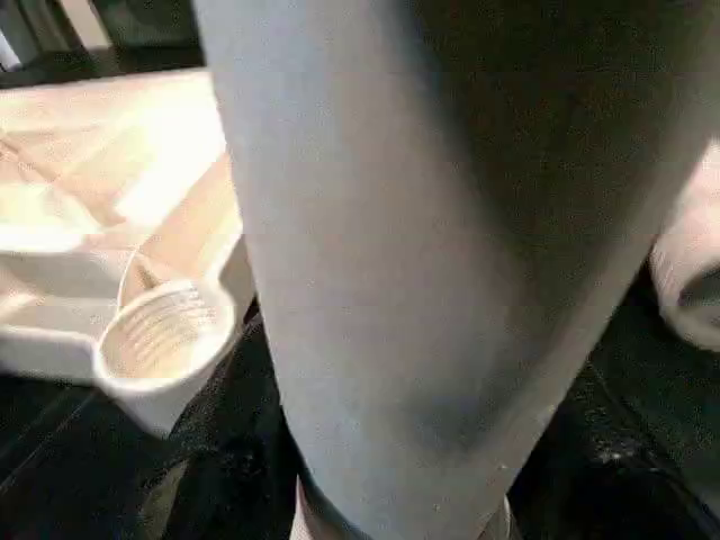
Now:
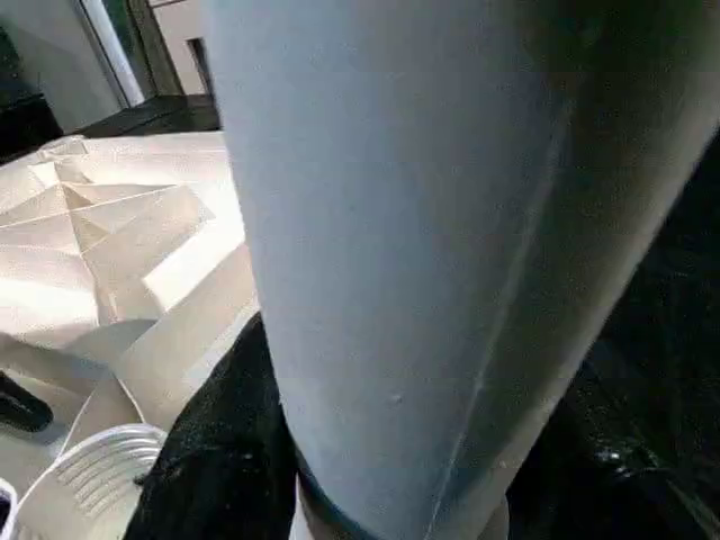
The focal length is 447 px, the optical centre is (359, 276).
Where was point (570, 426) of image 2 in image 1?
on the gripper
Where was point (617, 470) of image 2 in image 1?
on the gripper
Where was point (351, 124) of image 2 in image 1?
out of view
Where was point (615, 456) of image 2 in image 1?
on the gripper
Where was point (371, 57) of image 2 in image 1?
out of view
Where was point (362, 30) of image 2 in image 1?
out of view
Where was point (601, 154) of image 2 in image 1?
on the gripper
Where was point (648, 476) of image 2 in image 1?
on the gripper
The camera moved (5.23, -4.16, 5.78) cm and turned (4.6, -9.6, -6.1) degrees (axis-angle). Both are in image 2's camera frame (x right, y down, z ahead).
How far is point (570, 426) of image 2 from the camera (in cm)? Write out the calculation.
In image 1: it moves with the camera, so can't triangulate
Estimated depth ≈ 7.6 cm
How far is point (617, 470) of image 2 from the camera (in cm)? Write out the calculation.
In image 1: it moves with the camera, so can't triangulate
Estimated depth ≈ 6.8 cm
